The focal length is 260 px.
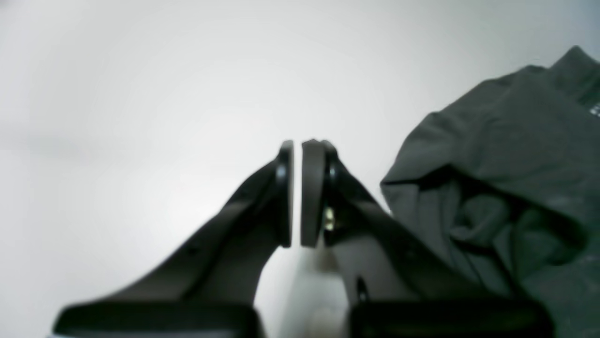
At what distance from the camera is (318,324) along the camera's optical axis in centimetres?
12.1

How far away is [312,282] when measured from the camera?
128 millimetres

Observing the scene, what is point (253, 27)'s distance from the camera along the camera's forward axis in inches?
7.47

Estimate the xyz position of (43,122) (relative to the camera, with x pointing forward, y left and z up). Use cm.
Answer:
(15.1, 15.8, 3.0)

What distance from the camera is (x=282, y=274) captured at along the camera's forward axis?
129 mm

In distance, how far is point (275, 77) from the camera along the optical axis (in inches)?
6.84

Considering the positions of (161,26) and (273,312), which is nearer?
(273,312)

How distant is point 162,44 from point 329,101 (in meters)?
0.124

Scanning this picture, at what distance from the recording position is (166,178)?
0.143 metres

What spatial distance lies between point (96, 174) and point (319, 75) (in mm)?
148

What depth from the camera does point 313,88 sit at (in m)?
0.173

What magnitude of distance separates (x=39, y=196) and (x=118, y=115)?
0.196 feet

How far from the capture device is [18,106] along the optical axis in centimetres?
15.4

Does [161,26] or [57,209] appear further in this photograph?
[161,26]

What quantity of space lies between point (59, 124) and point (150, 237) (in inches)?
3.72

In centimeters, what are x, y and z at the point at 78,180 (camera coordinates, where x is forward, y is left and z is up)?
(13.9, 12.5, -0.5)

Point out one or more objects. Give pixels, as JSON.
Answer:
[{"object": "T-shirt", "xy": [506, 155]}]
